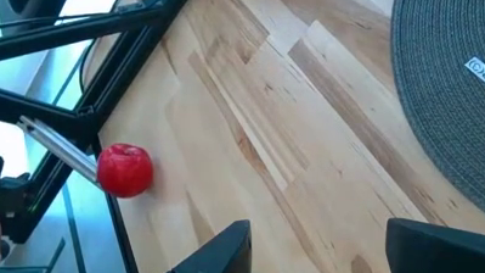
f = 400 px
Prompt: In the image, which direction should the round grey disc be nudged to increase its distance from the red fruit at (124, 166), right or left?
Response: Right

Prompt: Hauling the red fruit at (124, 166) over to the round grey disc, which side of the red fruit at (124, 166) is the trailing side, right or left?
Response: Left

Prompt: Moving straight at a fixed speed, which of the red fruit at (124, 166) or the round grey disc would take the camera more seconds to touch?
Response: The red fruit

